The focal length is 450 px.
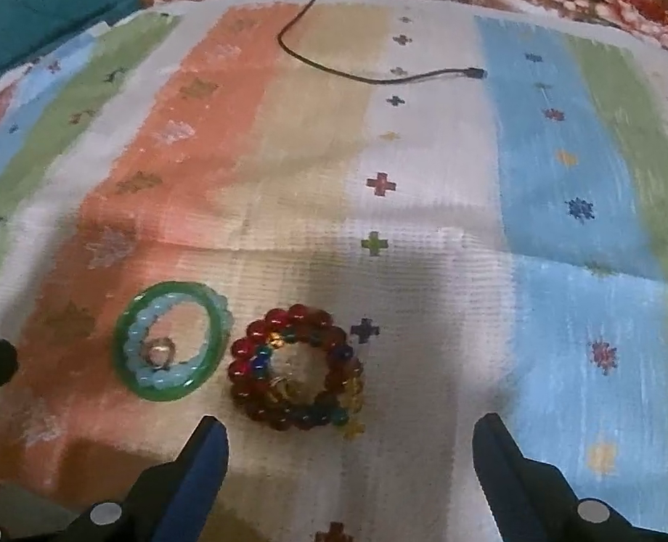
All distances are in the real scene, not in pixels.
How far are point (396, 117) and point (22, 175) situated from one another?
361 millimetres

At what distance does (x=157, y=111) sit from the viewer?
0.386 meters

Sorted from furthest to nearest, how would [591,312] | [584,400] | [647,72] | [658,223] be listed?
[647,72] > [658,223] > [591,312] > [584,400]

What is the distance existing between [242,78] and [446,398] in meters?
0.349

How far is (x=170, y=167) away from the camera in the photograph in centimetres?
33.7

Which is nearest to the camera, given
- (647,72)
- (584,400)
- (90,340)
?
(584,400)

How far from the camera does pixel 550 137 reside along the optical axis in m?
0.328

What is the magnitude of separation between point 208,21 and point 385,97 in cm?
30.1

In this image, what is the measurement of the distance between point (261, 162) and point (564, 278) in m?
0.227

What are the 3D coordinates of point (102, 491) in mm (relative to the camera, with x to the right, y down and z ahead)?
(-129, 116, 198)

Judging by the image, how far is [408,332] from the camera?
0.240 metres

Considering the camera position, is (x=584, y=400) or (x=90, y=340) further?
(x=90, y=340)

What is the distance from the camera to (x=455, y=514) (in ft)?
0.593

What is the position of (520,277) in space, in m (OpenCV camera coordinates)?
(0.107, 0.002, 0.242)

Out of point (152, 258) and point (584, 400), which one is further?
point (152, 258)

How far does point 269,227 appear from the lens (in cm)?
29.0

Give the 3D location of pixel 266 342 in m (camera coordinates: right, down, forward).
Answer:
(-0.038, 0.039, 0.245)

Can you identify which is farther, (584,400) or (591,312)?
(591,312)

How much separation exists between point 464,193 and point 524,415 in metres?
0.156

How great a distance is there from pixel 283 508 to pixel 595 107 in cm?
42.6

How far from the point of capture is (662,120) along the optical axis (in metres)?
0.356

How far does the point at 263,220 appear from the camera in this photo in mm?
294

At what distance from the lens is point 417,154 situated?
32.1 centimetres
